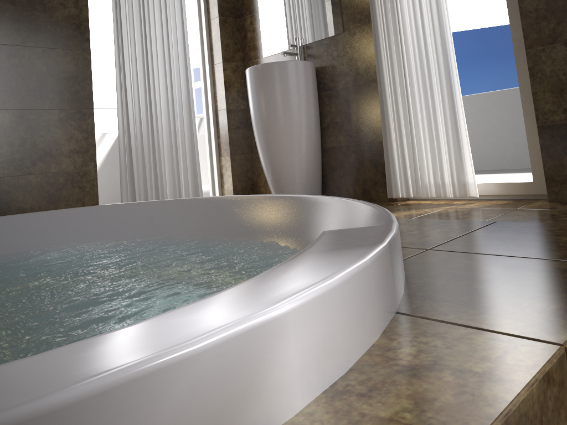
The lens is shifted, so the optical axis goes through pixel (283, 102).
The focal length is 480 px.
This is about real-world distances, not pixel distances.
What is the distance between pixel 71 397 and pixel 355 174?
277 centimetres

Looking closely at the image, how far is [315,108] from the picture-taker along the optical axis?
3.02 meters

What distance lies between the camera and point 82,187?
278cm

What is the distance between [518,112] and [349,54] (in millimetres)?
2607

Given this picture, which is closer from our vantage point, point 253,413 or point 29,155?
point 253,413

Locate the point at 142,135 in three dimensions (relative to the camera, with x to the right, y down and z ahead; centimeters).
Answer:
(-89, 21, 302)

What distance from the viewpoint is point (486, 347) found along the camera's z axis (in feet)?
1.58

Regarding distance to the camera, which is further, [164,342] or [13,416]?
[164,342]

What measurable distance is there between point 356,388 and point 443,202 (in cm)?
226

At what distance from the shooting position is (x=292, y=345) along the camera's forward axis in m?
0.40

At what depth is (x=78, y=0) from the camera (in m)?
2.92

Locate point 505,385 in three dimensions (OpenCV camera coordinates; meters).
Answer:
(0.19, 0.24, 0.41)

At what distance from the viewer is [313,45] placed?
3235 millimetres

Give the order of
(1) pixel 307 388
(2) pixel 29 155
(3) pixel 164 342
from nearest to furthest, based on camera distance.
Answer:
1. (3) pixel 164 342
2. (1) pixel 307 388
3. (2) pixel 29 155

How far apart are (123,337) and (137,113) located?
9.08 ft

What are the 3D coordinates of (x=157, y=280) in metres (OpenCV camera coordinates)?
(-0.28, 0.40, 1.07)

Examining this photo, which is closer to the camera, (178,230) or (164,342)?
(164,342)

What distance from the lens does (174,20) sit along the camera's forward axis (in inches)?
131

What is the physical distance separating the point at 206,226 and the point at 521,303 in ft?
3.92

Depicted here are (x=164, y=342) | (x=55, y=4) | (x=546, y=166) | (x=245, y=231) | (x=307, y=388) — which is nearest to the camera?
(x=164, y=342)

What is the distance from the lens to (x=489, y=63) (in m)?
16.1

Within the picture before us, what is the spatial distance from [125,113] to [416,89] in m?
1.75

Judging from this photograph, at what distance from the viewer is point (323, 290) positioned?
0.45 m
